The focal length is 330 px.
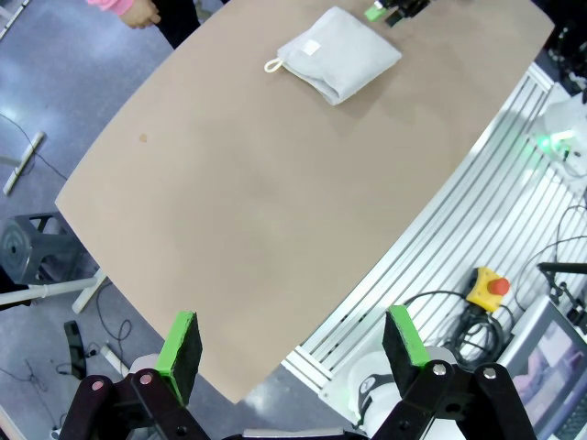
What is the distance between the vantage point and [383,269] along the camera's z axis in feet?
2.31

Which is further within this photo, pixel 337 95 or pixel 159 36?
pixel 159 36

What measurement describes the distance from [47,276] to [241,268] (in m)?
1.53

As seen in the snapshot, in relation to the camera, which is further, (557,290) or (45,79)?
(45,79)

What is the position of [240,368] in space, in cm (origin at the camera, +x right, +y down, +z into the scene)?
(-9.8, 26.5, 57.9)

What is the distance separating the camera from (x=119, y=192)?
0.61m

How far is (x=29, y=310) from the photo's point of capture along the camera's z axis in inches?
62.70

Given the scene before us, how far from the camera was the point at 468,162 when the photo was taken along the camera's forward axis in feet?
2.29

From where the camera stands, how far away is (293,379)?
1442 millimetres

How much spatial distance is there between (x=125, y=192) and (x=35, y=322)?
174.7cm

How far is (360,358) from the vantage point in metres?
0.68

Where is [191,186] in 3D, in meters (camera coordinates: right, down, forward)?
(-0.191, -0.074, 0.603)

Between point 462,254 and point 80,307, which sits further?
point 80,307

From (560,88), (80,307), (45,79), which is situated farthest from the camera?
(45,79)

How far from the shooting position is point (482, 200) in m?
0.69

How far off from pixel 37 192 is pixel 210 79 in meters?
1.72

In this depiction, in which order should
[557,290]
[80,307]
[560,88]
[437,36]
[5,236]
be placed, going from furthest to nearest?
1. [80,307]
2. [5,236]
3. [560,88]
4. [557,290]
5. [437,36]

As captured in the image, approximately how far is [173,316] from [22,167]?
188.5 centimetres

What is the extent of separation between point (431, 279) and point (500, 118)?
443 mm

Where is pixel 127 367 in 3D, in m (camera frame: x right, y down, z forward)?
(-0.884, 0.756, 1.522)

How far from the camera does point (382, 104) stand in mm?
582

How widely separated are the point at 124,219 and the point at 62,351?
63.22 inches

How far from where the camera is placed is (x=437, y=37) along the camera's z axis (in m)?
0.58
